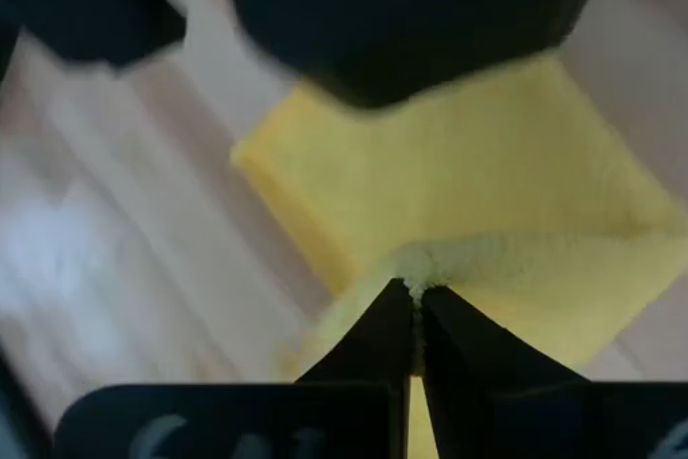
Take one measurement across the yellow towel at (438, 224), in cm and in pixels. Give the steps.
True span ≈ 17.5 cm
Edges: (295, 242), (669, 197)
Span in the image = √((669 - 295)² + (242 - 197)²) = 377 px
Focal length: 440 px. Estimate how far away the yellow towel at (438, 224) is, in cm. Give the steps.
Distance from the camera = focal length · true span / span in the image = 440 · 17.5 / 377 = 20.4 cm
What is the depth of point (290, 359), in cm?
26.3
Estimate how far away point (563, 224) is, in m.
0.183
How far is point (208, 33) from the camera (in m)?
0.247
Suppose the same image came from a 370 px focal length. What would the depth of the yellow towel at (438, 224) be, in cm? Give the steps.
Distance from the camera = focal length · true span / span in the image = 370 · 17.5 / 377 = 17.2 cm
